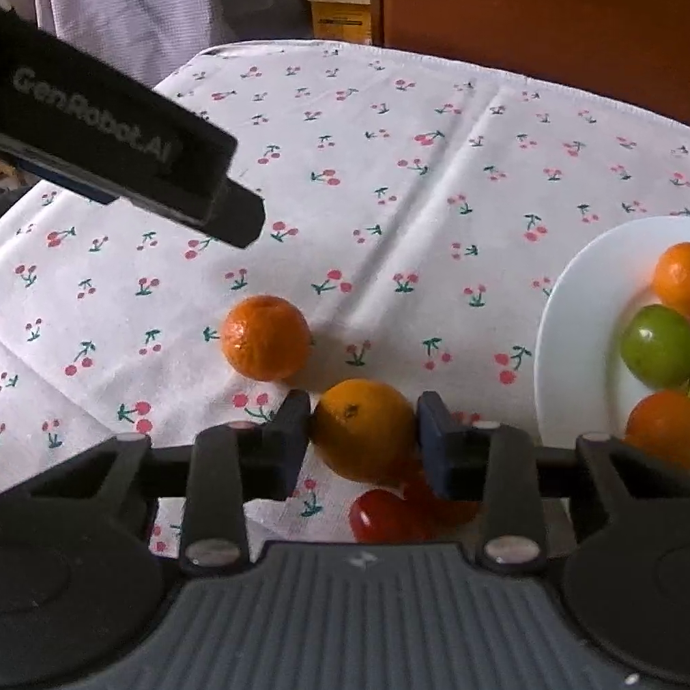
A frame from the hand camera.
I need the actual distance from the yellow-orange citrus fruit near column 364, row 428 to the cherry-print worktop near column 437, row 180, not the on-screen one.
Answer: Roughly 16.0 cm in a straight line.
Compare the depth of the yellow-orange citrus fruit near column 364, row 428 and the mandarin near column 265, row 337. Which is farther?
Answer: The farther one is the mandarin.
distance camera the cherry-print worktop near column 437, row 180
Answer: I'd say 25.9 cm.
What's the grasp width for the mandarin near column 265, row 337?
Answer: I'd say 3.3 cm.
